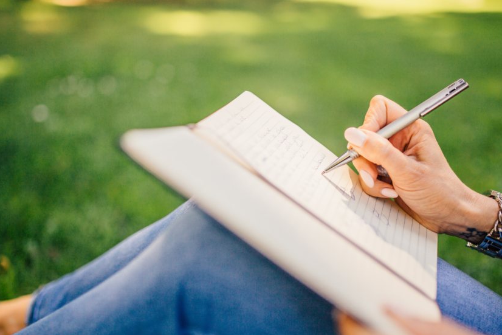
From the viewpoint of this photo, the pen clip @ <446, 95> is 11.9 in away.
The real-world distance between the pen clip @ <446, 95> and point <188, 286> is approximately 9.6 in.
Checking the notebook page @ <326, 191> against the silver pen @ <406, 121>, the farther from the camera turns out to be the silver pen.
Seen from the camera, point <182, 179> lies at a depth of 7.8 in.
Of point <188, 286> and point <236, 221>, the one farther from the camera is point <188, 286>.
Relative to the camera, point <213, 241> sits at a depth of 9.6 in.
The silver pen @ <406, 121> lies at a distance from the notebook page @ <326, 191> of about 3.9 in.
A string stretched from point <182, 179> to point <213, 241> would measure 2.4 in.
